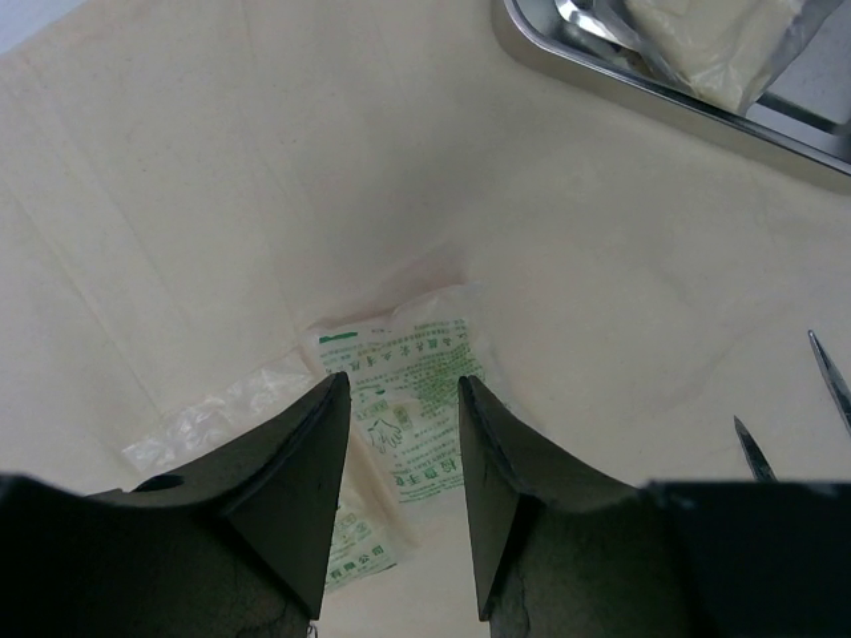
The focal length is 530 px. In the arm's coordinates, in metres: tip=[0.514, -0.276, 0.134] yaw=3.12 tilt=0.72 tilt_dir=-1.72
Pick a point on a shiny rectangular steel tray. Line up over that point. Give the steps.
Shiny rectangular steel tray: at (556, 36)
Spot straight below the gripper: (393, 332)
Offset right in the picture ≈ 0.072 m
Offset up in the picture ≈ 0.130 m
Picture right, in the arm's axes = (cos(yaw), sin(yaw)) = (cos(3.12), sin(3.12)) = (-1.000, 0.022)
Picture up, in the arm's axes = (-sin(yaw), cos(yaw)) = (-0.022, -1.000)
Move = offset right * picture right + offset up * picture up = 0.072 * (-1.000, 0.022) + 0.130 * (-0.022, -1.000) = (-0.075, -0.128) m
New position = tip + move = (0.514, -0.276) + (-0.075, -0.128) = (0.439, -0.404) m
Length of the move = sqrt((-0.075)^2 + (-0.128)^2) = 0.148 m
Lined up already (within 0.02 m)? 0.148 >= 0.02, so no
